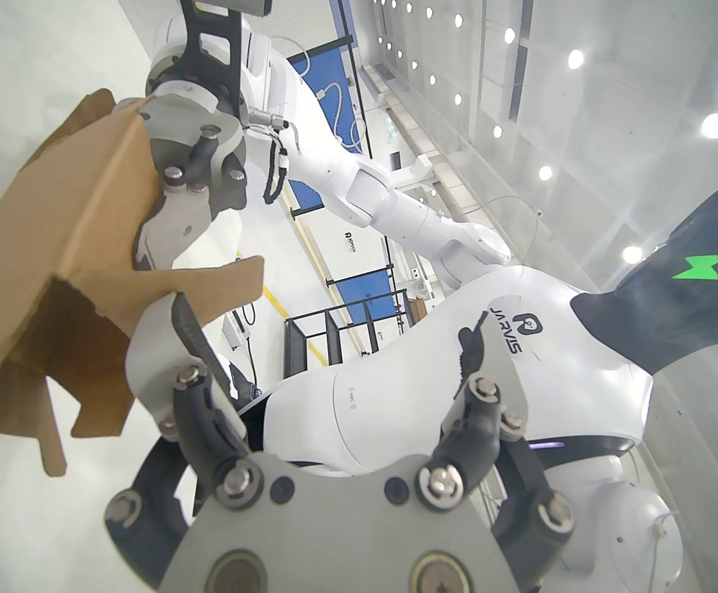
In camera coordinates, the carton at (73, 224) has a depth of 7 cm.
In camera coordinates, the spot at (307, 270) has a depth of 356 cm.
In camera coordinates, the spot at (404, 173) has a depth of 530 cm.
